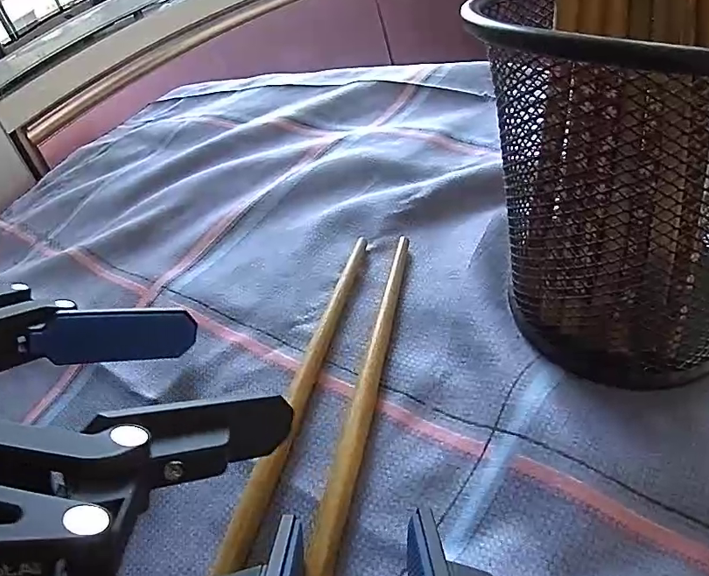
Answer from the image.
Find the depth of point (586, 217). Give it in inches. 4.7 in.
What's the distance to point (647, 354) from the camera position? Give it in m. 0.131 m.
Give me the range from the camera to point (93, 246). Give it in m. 0.277 m.
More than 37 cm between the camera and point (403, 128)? No.
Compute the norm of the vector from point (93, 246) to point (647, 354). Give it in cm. 27.2 cm.
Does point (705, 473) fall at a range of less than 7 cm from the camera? No.
